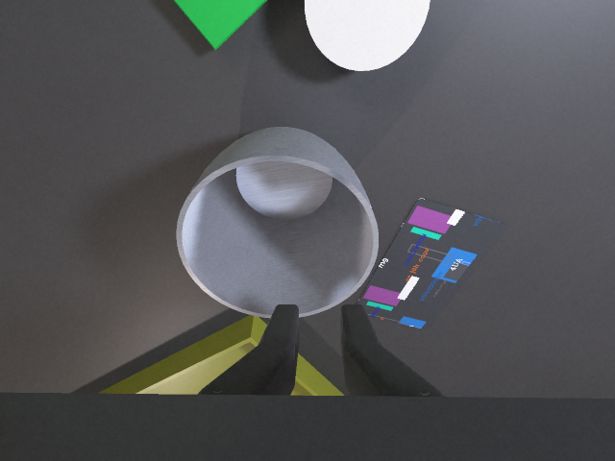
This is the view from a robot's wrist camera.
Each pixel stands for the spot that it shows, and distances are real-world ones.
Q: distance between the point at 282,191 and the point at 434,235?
0.085 m.
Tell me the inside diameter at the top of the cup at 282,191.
0.066 m.
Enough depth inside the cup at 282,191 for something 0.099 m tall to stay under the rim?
No.
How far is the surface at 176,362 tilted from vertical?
0°.
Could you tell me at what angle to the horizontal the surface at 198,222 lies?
85°.
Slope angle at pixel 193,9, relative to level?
0°.
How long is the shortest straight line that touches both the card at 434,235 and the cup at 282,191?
0.041 m.
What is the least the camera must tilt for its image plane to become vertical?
56°.
